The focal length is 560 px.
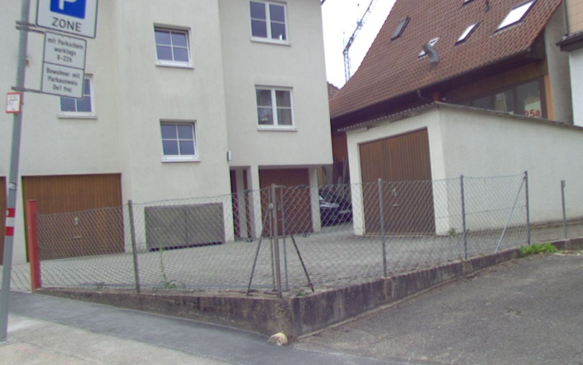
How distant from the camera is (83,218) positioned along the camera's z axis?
15.2m

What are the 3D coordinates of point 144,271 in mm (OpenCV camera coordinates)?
(-2440, 1449, 9499)

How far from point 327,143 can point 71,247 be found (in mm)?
8596

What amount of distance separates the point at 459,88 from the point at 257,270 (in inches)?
578

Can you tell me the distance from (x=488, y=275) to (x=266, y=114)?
1253 centimetres

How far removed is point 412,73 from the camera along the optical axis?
22.2 meters

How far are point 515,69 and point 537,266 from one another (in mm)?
12894

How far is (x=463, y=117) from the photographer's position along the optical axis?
10.9 meters

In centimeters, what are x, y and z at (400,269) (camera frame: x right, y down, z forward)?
(124, 95, 627)

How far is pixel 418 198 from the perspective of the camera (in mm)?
11398

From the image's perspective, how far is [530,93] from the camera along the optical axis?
58.2 feet

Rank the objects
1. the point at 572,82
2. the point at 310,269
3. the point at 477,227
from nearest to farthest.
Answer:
the point at 310,269, the point at 477,227, the point at 572,82

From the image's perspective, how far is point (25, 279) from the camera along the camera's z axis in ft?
31.0

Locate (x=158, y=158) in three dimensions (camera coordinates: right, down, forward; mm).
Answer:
(-3507, -612, 15141)

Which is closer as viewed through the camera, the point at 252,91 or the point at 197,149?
the point at 197,149

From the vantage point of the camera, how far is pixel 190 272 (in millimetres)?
8632

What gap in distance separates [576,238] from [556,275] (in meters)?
2.60

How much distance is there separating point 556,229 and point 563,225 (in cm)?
76

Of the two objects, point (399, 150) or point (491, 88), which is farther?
point (491, 88)

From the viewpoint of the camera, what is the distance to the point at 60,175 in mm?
15001

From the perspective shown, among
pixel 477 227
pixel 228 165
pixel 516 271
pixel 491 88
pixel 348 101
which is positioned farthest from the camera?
pixel 348 101

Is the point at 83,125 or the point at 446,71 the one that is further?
the point at 446,71

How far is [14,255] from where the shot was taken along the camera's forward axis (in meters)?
14.2
